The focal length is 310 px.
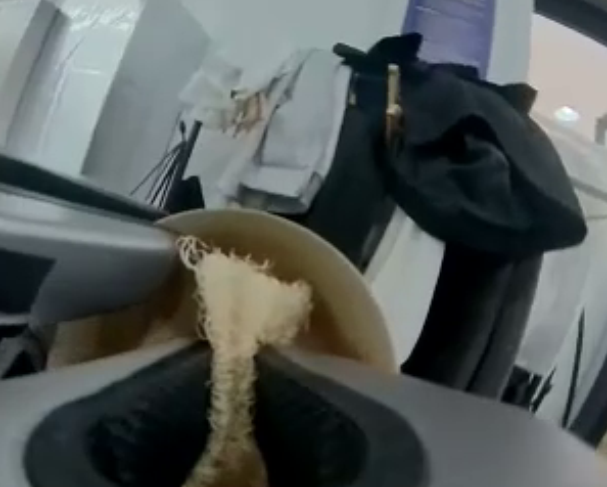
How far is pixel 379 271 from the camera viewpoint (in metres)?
0.50

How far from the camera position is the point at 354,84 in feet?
2.21

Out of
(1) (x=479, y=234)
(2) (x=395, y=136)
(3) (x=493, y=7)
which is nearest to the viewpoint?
(1) (x=479, y=234)

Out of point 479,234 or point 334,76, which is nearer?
point 479,234

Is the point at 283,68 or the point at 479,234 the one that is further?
the point at 283,68

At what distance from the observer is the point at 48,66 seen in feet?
2.22

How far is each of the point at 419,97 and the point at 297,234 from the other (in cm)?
53.0

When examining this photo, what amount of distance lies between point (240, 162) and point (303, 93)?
0.21 meters

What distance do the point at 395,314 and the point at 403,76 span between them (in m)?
0.50

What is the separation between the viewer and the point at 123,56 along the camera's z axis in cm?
63.5

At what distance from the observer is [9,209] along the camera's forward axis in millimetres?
55

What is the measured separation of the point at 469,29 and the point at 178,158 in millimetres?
1024

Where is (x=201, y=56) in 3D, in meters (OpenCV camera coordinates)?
(-0.364, -0.697, 0.966)

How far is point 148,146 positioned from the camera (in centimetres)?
90.9

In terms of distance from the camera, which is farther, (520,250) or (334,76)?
(334,76)

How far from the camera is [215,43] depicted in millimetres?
963

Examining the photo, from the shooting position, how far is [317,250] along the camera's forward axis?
0.406 feet

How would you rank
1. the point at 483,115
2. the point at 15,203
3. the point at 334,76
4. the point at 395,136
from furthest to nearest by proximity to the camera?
the point at 334,76 > the point at 395,136 > the point at 483,115 > the point at 15,203

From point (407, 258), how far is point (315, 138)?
291 millimetres

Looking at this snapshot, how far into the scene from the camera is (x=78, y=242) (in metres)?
0.07

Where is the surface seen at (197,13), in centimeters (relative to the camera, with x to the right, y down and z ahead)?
(-39.7, -92.1, 96.6)

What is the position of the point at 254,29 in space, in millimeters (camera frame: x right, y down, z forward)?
(-153, -774, 942)

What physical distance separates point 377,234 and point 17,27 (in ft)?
4.21
